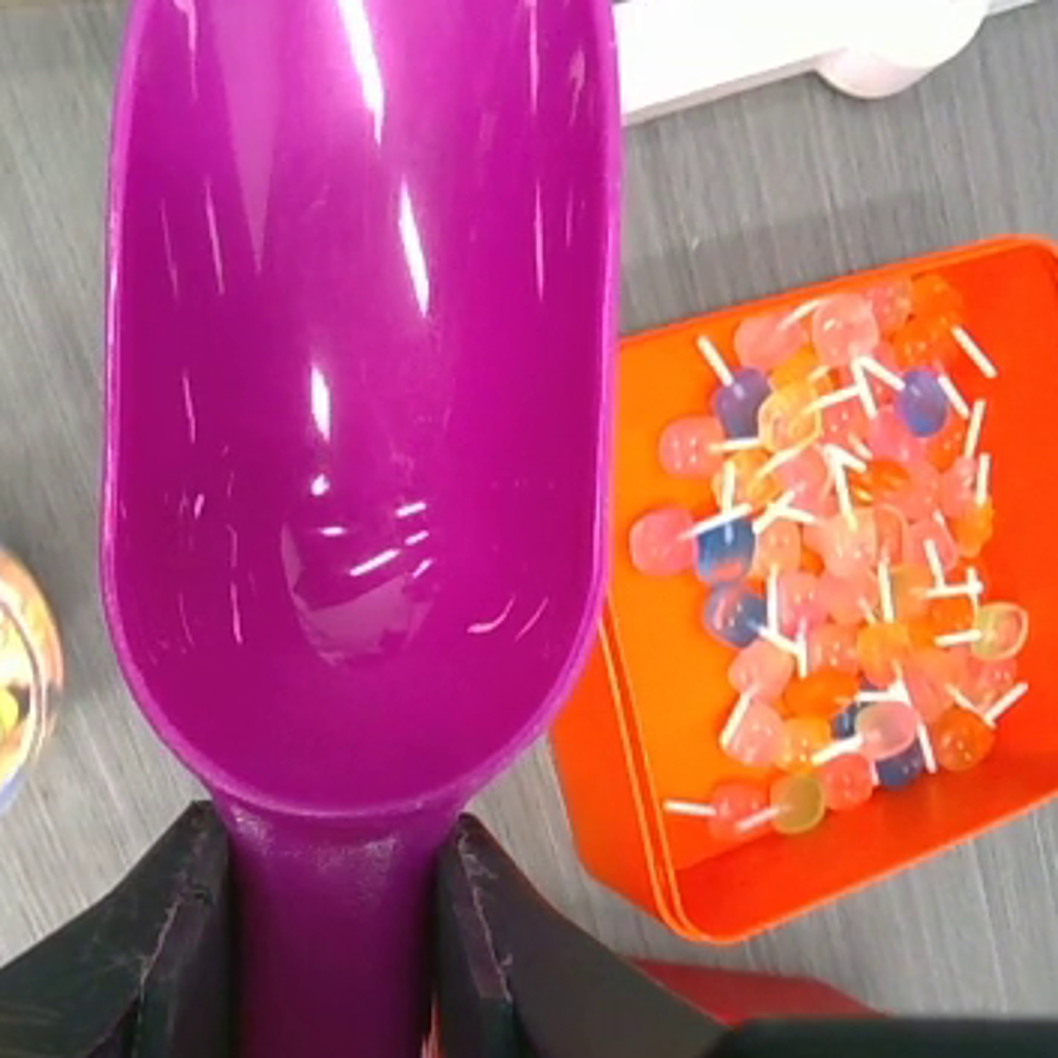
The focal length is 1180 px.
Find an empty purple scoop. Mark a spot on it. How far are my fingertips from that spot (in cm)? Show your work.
Where the fingertips would meet: at (339, 842), depth ≈ 14.9 cm
Empty purple scoop: at (358, 433), depth ≈ 15.6 cm
Ahead = object depth − fingertip depth = 15.6 − 14.9 = 0.7 cm
Right of the fingertips ≈ 0.2 cm
Down from the fingertips ≈ -5.4 cm
Total distance = √(ahead² + right² + down²) = √(0.7² + 0.2² + (-5.4)²) = 5.4 cm
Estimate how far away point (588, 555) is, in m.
0.133
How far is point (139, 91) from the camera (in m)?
0.143
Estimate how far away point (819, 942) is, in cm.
44.6
